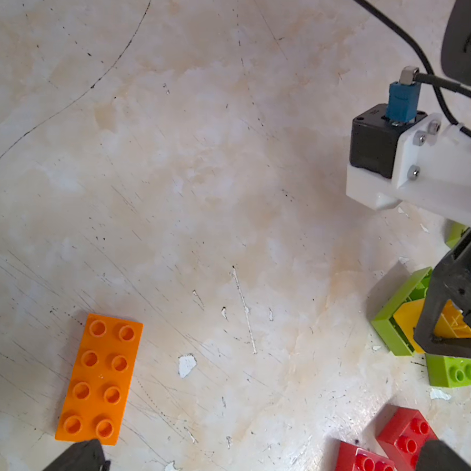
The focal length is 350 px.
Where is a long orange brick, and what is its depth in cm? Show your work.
Position in the image: (98, 379)
Edge pixels: (72, 375), (129, 388)
Span in pixels = √((129 − 72)² + (388 − 375)²) = 58 px
True span ≈ 3.1 cm
Depth = focal length × true span / span in pixels = 350 × 3.1 / 58 = 18.7 cm
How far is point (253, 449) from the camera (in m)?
0.226
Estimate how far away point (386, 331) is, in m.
0.267
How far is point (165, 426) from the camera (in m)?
0.213
